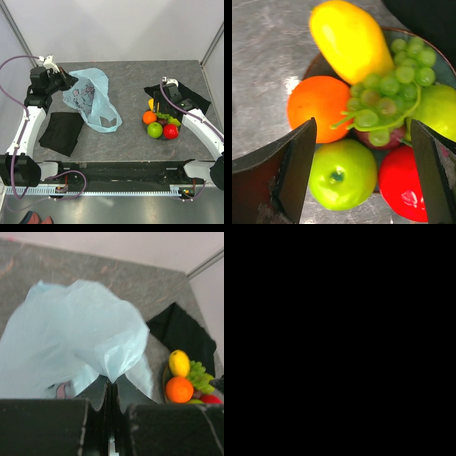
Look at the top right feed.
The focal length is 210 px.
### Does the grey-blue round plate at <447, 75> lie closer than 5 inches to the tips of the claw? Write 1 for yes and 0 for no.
0

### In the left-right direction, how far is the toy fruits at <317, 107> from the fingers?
1.8 inches left.

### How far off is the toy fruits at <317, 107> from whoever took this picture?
Roughly 8.2 inches.

